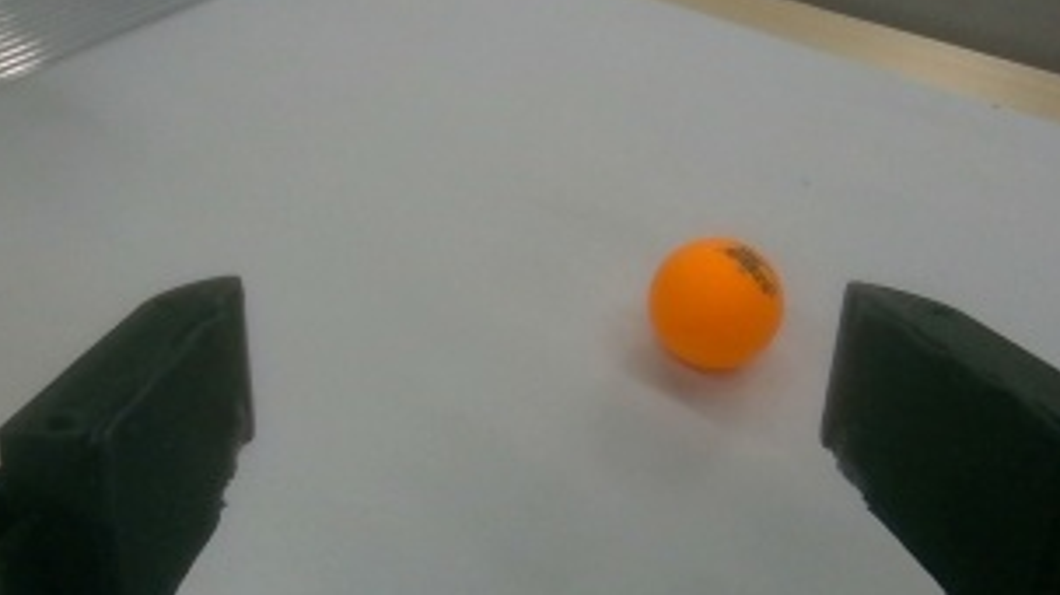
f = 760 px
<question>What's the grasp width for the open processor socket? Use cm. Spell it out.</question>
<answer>not in frame</answer>
